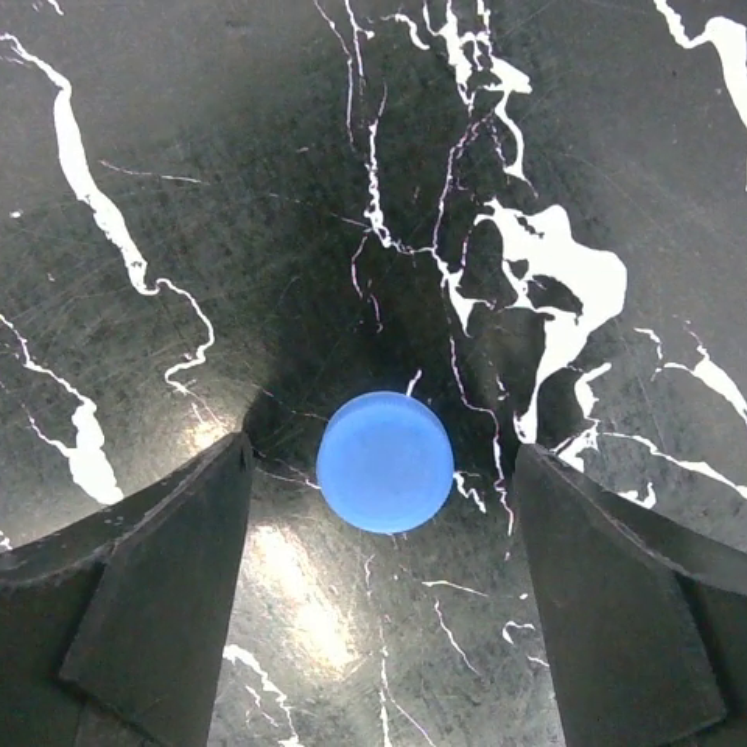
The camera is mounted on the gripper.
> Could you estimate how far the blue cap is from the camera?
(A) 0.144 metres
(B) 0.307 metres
A
